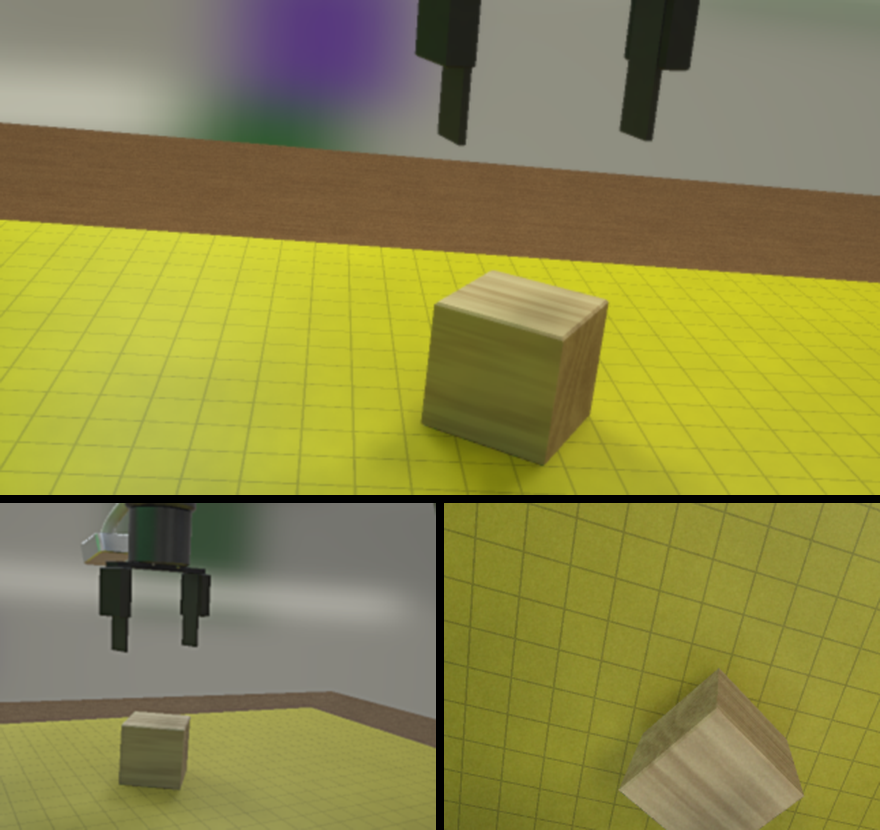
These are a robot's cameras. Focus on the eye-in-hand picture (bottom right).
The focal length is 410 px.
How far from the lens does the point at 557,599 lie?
23.0 centimetres

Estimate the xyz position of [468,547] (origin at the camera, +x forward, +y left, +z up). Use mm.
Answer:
(230, 92, 57)

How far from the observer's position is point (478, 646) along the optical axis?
0.245 meters

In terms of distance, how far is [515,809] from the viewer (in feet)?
0.899

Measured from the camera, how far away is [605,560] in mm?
221

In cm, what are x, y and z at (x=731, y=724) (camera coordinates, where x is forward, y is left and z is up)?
(17.1, -3.0, -2.5)

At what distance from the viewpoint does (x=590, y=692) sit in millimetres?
243

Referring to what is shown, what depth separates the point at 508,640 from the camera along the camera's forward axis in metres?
0.241

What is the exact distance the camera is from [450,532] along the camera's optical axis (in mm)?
229

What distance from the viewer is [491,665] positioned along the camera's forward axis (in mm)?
247

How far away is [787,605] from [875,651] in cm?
5.7

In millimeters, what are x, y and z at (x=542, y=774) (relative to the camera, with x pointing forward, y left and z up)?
(264, 70, -67)

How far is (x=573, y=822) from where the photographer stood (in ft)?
0.891
